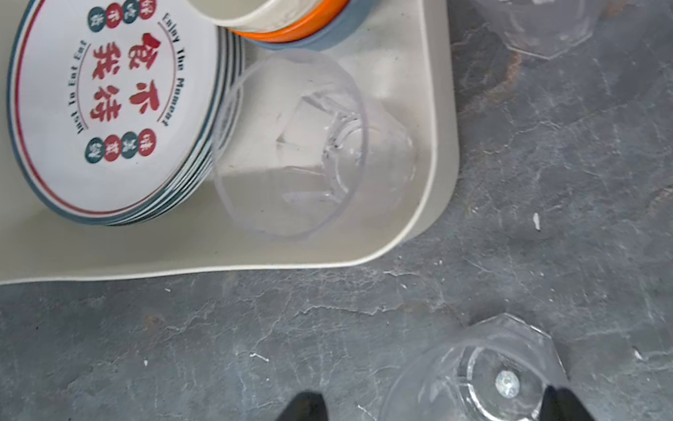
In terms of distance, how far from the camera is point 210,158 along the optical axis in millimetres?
315

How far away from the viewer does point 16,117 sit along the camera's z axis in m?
0.388

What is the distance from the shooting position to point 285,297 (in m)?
0.324

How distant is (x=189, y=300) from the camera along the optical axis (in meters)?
0.364

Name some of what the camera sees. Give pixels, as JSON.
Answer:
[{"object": "plastic bin", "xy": [153, 258]}]

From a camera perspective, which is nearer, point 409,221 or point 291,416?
point 291,416

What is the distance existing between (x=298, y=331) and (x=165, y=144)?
15.1 centimetres

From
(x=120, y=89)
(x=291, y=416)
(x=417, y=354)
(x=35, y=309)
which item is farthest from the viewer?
(x=35, y=309)

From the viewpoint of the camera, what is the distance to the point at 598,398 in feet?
0.740

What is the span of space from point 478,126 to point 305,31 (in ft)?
0.373

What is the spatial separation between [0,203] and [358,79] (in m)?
0.289

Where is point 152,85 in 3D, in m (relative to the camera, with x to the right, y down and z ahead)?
(-0.127, -0.086, 0.346)

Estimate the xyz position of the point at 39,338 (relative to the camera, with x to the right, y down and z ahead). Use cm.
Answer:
(-23.6, 9.4, 44.1)

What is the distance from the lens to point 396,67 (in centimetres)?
27.9

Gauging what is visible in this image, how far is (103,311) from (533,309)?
13.05 inches

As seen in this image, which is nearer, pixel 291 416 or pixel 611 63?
pixel 291 416

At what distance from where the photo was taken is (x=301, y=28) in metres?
0.246

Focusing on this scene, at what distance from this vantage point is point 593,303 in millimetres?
226
